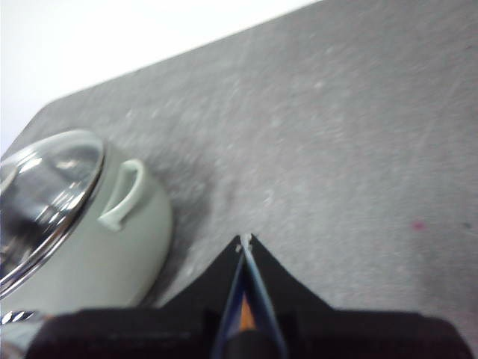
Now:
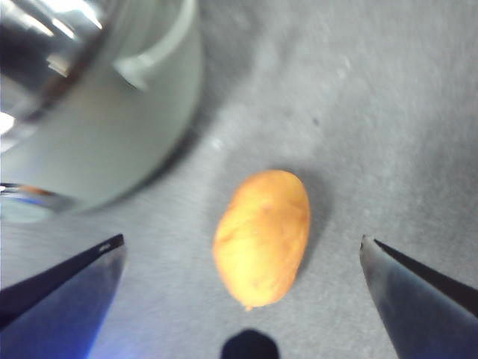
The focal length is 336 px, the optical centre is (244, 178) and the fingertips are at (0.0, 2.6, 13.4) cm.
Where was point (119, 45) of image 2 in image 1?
[100, 208]
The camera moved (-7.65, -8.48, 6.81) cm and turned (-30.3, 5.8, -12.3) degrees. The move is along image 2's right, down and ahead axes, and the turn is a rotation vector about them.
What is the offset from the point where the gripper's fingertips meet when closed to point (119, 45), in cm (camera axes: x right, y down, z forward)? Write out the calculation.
Match in image 1: (100, 208)
Lens distortion: small
With the camera's turn undone = (100, 208) rotated by (30.3, -5.8, 12.3) degrees = (52, -27)
Disparity in y = -27 - 45 = -72 px
Pixels from centre = -27 - 178 = -205 px
Depth = (focal length * move down - pixels from centre * move ahead) / disparity = (336 * (-8.48) - (-205) * 6.81) / (-72) = (-2849.28 - (-1396.05)) / (-72) = -1453.23 / (-72) = 20.2 cm
Right of the camera = (x - centre x) * depth / focal length = (119 - 244) * 20.2 / 336 = -7.5 cm
Down from the camera = (y - centre y) * depth / focal length = (45 - 178) * 20.2 / 336 = -8.0 cm
From the fingertips = (right, down, depth) - fingertips = (-7.5, -8.0, 20.2) - (0.0, 2.6, 13.4) = (-7.5, -10.6, 6.8) cm
Between the fingers? no
